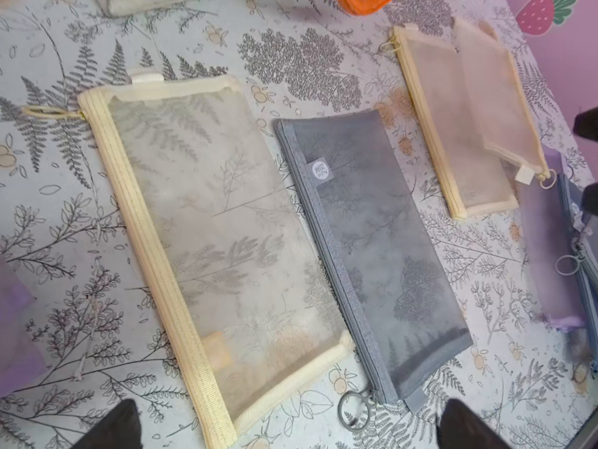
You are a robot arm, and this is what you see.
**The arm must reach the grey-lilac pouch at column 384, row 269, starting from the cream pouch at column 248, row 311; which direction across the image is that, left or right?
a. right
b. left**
a

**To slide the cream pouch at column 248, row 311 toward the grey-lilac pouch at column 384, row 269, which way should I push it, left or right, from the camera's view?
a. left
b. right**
b

